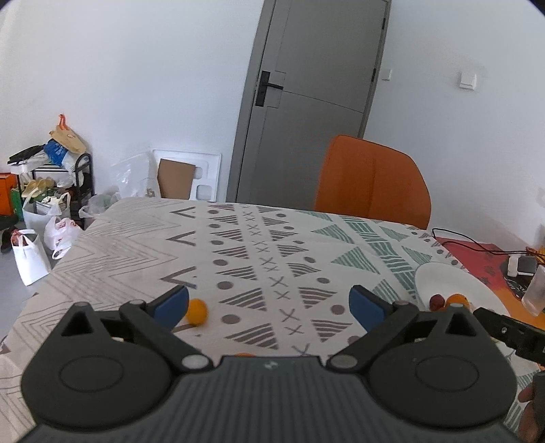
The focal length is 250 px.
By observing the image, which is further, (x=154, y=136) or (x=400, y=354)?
(x=154, y=136)

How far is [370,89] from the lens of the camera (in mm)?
1521

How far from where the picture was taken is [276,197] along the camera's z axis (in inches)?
70.61

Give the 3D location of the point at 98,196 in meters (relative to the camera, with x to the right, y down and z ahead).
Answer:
(-1.102, -0.203, 1.337)

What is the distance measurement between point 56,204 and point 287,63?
5.407ft

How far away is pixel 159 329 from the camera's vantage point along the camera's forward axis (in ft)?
0.239

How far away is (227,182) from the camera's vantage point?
1.685 m

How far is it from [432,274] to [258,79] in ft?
4.881

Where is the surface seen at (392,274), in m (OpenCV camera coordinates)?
(0.194, 0.074, 0.369)

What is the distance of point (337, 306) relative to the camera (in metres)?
0.287

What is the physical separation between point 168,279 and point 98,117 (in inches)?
65.08

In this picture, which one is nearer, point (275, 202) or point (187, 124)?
point (187, 124)

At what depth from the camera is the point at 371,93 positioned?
5.018 ft

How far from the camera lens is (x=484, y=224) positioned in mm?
759

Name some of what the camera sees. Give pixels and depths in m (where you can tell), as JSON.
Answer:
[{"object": "tablecloth", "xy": [258, 258], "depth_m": 0.343}, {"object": "plate", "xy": [442, 279], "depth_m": 0.339}, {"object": "small orange fruit", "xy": [197, 310], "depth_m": 0.222}, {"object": "grey door", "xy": [306, 102], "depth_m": 1.514}, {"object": "orange chair", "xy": [373, 180], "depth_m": 0.816}, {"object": "clear cup", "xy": [536, 290]}]

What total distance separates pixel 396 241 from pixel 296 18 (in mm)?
1557

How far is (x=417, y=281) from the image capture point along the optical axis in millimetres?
301

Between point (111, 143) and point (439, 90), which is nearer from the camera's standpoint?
point (439, 90)
